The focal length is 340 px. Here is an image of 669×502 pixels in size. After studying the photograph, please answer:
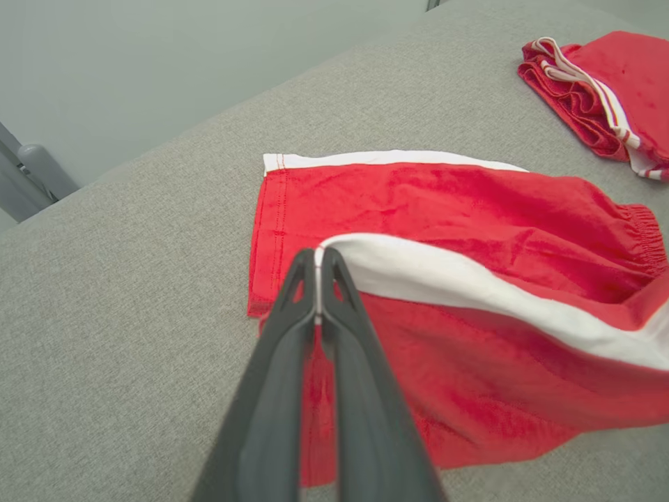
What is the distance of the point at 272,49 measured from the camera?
2.022ft

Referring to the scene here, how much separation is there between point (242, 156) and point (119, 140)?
392mm

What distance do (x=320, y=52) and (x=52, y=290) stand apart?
0.662 meters

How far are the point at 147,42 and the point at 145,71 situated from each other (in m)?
0.043

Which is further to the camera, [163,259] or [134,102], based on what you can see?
[134,102]

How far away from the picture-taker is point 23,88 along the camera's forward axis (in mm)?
401

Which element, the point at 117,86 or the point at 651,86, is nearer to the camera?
the point at 651,86

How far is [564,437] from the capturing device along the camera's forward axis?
19.9cm

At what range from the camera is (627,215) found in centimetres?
25.2

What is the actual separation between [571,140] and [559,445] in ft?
0.818

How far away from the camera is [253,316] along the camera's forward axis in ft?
0.713

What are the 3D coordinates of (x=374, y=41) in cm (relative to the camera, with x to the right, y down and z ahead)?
(4.8, -24.8, 39.4)

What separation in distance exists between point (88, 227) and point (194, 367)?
0.153 m

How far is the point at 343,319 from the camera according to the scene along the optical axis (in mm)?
74

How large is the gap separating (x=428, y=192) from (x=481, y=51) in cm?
23.0

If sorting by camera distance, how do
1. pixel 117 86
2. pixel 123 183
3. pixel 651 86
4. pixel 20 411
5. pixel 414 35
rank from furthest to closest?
pixel 117 86
pixel 414 35
pixel 651 86
pixel 123 183
pixel 20 411

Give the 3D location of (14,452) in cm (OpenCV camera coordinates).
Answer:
(-18.6, 11.9, 17.8)

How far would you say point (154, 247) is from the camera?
243 mm

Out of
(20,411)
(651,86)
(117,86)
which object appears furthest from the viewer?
(117,86)

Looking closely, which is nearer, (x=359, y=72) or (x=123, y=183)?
(x=123, y=183)

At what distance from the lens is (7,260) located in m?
0.242

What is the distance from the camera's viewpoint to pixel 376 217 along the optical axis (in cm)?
25.2

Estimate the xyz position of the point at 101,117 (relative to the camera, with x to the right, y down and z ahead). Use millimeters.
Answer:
(-367, -211, 495)
